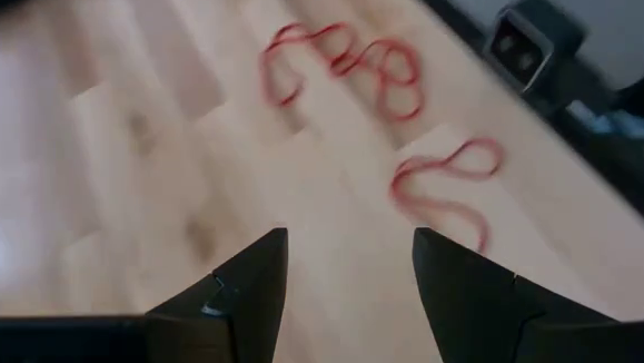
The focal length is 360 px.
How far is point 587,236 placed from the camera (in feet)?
0.705

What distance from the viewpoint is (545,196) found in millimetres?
228

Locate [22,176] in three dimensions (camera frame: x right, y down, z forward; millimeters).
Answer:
(-271, -4, 325)

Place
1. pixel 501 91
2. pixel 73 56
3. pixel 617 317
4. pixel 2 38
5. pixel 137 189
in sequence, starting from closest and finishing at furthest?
pixel 617 317
pixel 501 91
pixel 137 189
pixel 73 56
pixel 2 38

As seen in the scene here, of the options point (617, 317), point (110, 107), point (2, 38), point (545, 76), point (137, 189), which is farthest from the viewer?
point (2, 38)

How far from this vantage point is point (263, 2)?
34.2cm

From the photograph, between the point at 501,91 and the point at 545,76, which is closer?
the point at 545,76

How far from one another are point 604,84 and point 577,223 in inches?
3.82

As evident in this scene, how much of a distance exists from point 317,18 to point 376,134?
0.130 meters

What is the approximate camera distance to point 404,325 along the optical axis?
21.8cm

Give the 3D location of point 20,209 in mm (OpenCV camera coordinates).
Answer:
(-263, 25, 312)

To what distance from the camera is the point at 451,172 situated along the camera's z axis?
246 millimetres

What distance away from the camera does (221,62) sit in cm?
32.5

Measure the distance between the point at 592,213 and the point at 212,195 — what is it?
25.8 cm

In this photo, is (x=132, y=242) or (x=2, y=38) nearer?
(x=132, y=242)

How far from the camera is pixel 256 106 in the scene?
0.985 feet

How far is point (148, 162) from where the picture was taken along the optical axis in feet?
0.992

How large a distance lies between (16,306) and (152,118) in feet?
0.594

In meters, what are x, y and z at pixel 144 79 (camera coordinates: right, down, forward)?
(-0.167, -0.095, 0.338)

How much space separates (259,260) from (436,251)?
0.140ft

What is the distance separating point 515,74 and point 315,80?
14.8 cm

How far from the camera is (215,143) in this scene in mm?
296

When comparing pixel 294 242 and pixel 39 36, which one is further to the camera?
pixel 39 36
